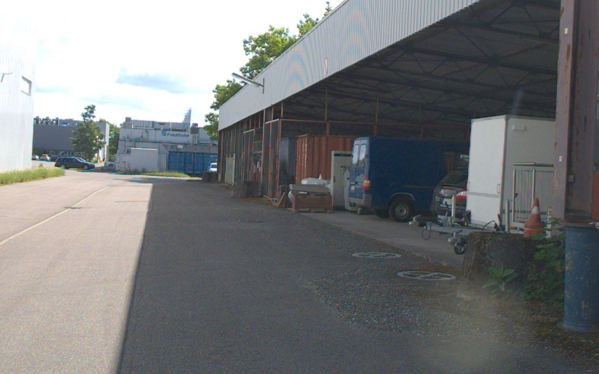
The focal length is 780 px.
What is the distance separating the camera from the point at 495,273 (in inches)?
345

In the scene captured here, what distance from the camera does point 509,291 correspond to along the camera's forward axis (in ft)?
28.6

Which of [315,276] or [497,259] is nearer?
[497,259]

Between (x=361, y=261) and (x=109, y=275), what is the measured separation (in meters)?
4.18

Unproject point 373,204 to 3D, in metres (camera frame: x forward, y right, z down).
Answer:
(21.85, 2.06, 0.47)

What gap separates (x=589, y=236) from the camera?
7490mm

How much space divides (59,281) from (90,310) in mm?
2112

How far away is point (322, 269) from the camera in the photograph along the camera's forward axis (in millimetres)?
11511

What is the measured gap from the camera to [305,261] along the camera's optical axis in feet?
40.5

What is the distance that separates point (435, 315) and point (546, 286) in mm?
1520

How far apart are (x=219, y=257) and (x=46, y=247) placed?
10.6ft

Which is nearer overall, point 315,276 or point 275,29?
point 315,276

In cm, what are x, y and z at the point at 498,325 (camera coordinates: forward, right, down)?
(768, 193, 128)

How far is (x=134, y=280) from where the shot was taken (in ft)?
32.6

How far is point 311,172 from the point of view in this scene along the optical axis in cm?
2912

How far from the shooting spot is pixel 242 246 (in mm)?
14350

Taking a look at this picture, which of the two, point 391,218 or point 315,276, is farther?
point 391,218

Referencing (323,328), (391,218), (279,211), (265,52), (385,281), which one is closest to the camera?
(323,328)

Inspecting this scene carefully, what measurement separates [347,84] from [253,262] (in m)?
25.6

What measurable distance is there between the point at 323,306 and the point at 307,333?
147 centimetres

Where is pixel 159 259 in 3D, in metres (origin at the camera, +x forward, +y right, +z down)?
(12.11, -2.20, 1.09)

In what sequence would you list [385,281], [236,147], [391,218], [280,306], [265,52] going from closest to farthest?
[280,306]
[385,281]
[391,218]
[236,147]
[265,52]

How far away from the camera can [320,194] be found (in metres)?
25.8
